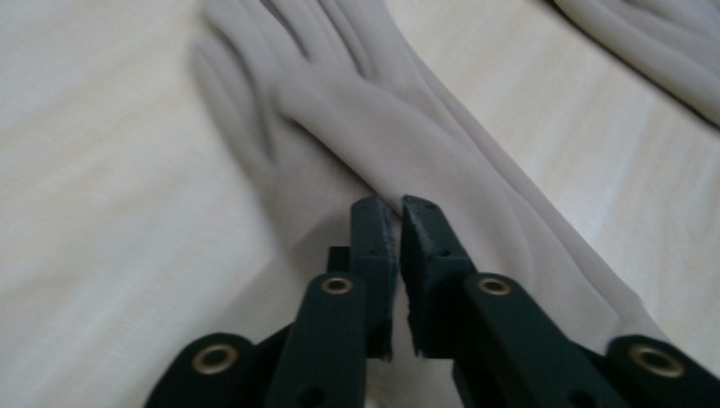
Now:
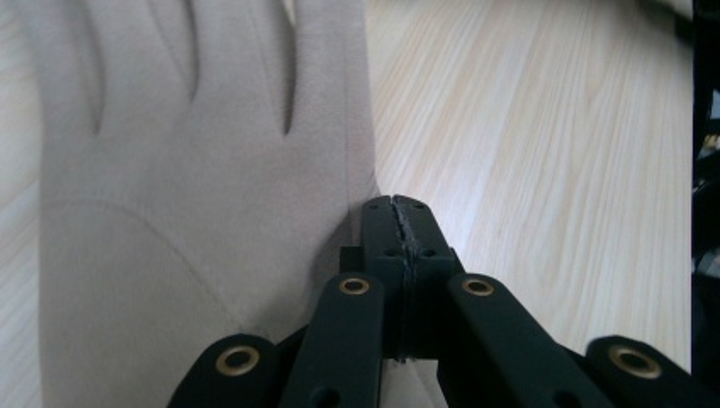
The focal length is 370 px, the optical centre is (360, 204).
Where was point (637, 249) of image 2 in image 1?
out of view
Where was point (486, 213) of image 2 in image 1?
[636, 172]
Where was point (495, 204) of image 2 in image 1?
[644, 166]
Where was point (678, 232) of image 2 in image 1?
out of view
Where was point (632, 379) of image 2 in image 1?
on the gripper
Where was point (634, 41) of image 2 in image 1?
out of view
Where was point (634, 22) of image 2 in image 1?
out of view
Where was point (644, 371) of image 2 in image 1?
on the gripper
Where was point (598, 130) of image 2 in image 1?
out of view
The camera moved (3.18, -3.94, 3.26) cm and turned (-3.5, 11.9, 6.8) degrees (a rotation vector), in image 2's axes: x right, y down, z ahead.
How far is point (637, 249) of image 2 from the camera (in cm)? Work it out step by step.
Match in image 1: out of view, so can't triangulate
Estimated depth ≈ 16.2 cm
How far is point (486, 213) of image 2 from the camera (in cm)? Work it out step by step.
Match in image 1: (636, 172)
Lens distortion: small
Without the rotation = (636, 172) rotated by (3.5, -11.9, -6.8) degrees = (527, 129)
Shift in y = 129 - 213 = -84 px
Pixels from centre = 129 - 204 = -75 px
Depth = (focal length × move down - pixels from centre × move ahead) / shift = (370 × (-3.94) - (-75) × 3.26) / (-84) = (-1457.8 - (-244.5)) / (-84) = -1213.3 / (-84) = 14.4 cm
